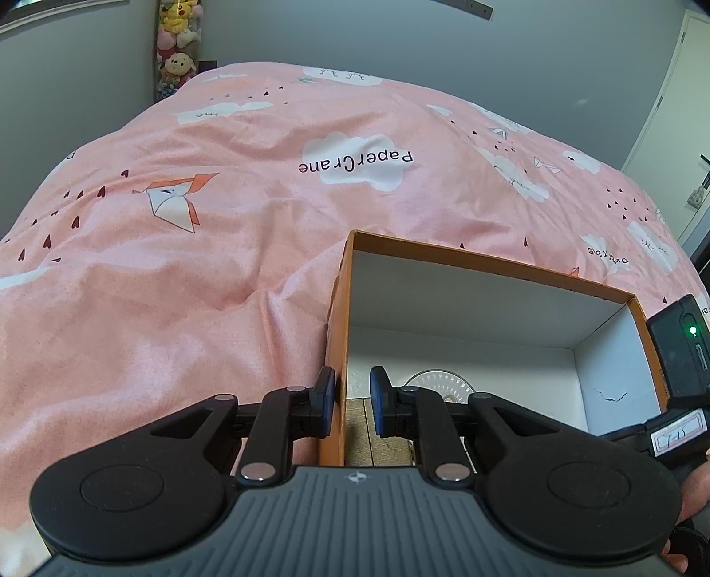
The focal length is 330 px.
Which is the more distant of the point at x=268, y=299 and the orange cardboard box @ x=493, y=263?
The point at x=268, y=299.
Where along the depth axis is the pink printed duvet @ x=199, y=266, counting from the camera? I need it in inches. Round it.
10 in.
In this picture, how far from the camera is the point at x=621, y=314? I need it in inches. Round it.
10 in.
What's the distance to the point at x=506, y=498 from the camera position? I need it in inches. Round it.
2 in.
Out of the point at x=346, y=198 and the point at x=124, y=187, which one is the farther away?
The point at x=346, y=198.
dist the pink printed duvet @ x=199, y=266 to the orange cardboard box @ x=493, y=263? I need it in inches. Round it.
9 in.
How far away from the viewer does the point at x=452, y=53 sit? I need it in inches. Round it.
57 in.
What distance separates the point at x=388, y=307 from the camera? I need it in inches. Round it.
11 in.
